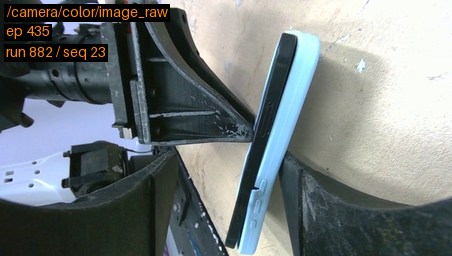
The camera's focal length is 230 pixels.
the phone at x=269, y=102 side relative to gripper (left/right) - right
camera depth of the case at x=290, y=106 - 11.4 cm
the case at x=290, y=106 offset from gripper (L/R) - right by 3.1 cm
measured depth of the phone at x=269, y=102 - 11.6 cm
